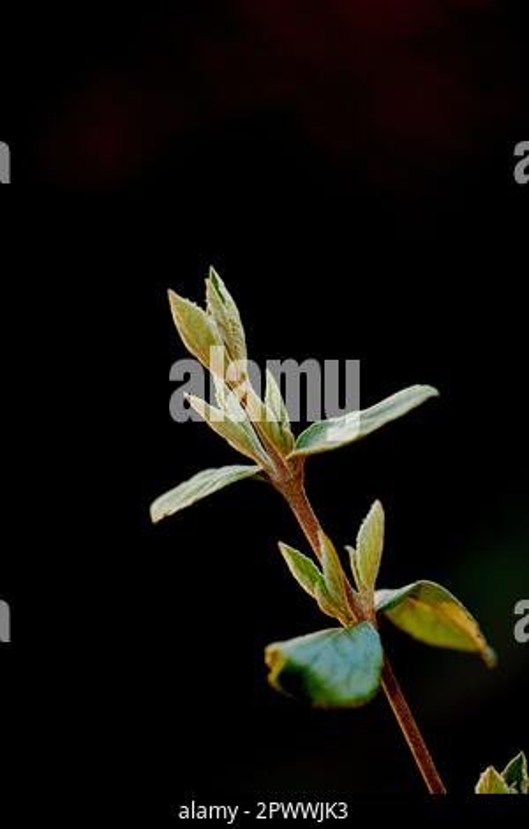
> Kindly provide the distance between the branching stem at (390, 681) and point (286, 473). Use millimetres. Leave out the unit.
53
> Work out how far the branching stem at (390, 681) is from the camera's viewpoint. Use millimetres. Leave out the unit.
333
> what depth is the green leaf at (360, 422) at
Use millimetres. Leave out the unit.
333
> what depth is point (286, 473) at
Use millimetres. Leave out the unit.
347
